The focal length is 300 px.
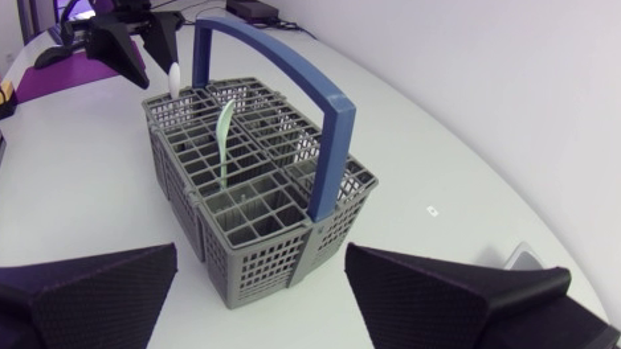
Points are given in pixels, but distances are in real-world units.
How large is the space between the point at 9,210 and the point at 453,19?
882 mm

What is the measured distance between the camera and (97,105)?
1.500ft

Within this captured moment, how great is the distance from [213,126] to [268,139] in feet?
0.182

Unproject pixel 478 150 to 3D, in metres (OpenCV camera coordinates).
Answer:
(0.386, -0.054, 0.609)

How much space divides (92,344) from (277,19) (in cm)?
112.6

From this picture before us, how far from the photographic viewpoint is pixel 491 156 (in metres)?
0.584

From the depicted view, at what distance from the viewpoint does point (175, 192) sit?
0.285 meters

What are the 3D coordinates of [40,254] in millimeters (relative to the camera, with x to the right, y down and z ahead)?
(-305, 96, 233)

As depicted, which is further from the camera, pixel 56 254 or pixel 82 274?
pixel 56 254

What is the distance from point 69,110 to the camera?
430mm

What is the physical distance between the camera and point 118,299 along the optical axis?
2.20 inches

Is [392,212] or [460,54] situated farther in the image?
[460,54]

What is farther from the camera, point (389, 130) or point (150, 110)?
point (389, 130)

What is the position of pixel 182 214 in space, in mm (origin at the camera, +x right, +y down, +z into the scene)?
(-135, 43, 296)

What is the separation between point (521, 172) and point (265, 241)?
0.584 metres

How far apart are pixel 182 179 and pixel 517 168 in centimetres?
63.0

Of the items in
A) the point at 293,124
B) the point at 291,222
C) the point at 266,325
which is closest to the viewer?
the point at 291,222

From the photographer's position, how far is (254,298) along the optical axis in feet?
0.888

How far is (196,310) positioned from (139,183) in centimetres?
19.4

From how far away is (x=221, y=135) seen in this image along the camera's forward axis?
0.825 ft

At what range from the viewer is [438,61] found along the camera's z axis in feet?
2.058

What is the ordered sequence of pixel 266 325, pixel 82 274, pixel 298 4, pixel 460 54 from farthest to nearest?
pixel 298 4, pixel 460 54, pixel 266 325, pixel 82 274

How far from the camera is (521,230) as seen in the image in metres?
0.445
